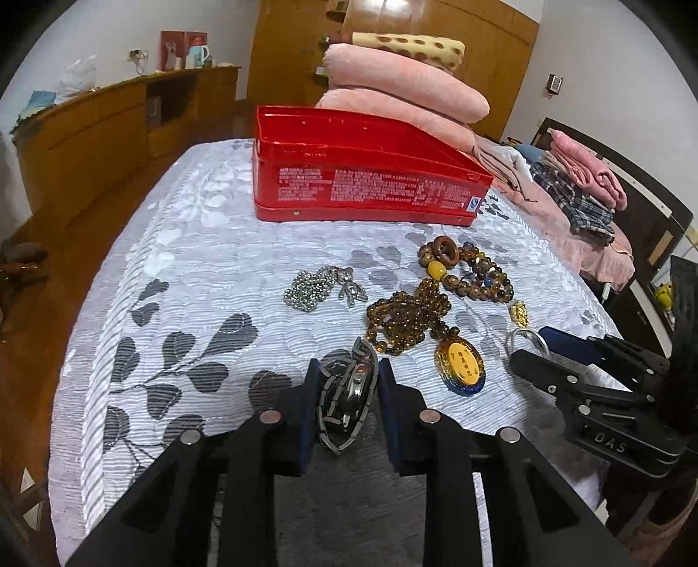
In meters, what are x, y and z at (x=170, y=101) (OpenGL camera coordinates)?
(-1.384, 1.519, -1.298)

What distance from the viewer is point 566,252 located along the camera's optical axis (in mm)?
866

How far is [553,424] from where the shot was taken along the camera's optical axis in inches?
5.03

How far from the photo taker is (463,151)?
899 mm

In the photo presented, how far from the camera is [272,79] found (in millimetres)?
2639

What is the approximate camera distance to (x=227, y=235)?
188mm

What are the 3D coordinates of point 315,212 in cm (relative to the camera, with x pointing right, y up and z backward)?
(-2.8, 7.1, -21.6)

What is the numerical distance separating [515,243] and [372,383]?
0.288m

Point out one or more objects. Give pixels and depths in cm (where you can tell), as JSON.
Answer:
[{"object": "wooden floor", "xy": [57, 271]}, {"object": "grey leaf-print bedspread", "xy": [196, 305], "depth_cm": 14.0}, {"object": "bear charm", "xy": [323, 286], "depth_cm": 17.1}, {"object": "metal-link watch", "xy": [349, 393], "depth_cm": 11.0}]

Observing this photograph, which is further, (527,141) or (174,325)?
(527,141)

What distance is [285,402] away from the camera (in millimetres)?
85

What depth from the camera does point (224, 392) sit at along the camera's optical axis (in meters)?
0.111

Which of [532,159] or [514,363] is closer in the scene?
[514,363]

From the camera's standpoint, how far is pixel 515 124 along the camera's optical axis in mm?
2290

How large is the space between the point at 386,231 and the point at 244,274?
0.132 metres

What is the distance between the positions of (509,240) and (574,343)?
0.186 meters

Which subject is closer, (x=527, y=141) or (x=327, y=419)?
(x=327, y=419)

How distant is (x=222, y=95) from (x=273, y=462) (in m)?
2.788
